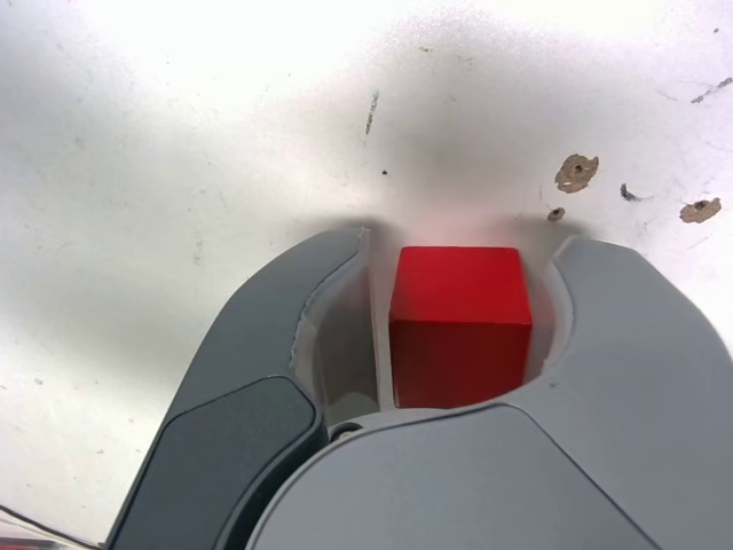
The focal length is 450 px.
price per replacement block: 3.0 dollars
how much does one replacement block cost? one replacement block costs 3.0 dollars.
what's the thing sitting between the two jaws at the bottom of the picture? a red cube
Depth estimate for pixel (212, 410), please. 7.3 centimeters
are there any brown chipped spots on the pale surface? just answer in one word yes
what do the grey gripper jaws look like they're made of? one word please plastic
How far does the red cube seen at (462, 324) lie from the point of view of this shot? 11.9 centimeters
